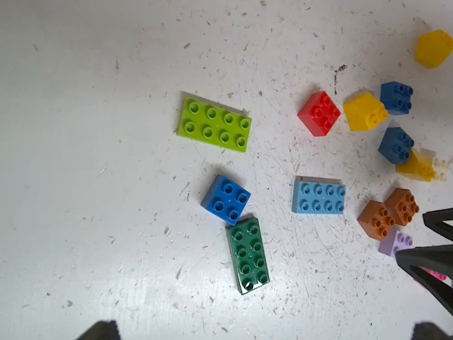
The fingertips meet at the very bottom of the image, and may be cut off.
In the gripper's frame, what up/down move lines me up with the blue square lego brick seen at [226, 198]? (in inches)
2.2 down
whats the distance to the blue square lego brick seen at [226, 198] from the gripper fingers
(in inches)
7.0
